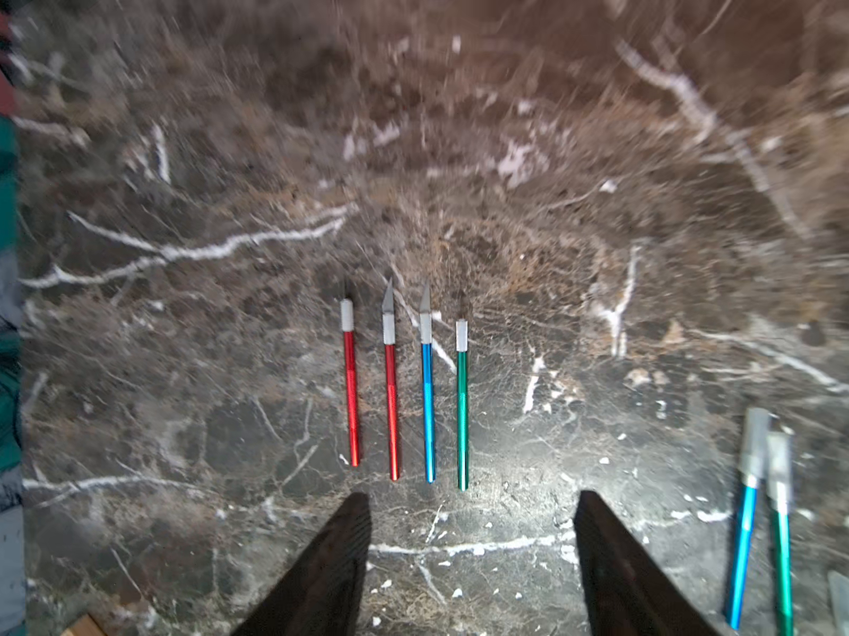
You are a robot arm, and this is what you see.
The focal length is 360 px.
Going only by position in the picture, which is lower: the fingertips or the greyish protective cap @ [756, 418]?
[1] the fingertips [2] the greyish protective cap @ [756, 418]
1
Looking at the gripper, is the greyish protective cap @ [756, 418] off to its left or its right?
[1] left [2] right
2
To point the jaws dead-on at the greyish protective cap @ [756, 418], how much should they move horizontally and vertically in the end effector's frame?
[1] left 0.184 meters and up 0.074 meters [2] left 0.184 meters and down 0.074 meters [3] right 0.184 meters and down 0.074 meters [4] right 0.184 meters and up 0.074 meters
3
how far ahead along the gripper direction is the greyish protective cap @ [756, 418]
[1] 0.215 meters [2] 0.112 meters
2
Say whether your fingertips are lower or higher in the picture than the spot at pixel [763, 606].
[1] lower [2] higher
2
